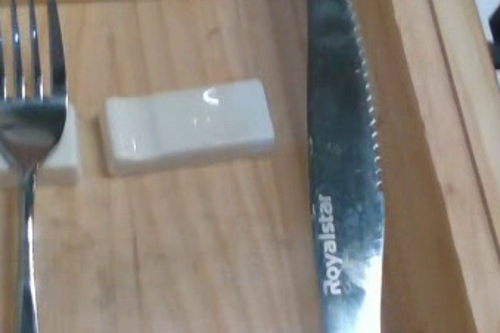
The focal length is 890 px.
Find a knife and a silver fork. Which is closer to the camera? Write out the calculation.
Knife: at (347, 207), depth ≈ 18.1 cm
Silver fork: at (27, 121), depth ≈ 37.4 cm
Depths: 18.1 < 37.4
Closer: knife
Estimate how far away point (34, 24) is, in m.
0.383
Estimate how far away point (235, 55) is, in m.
0.424
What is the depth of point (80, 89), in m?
0.410
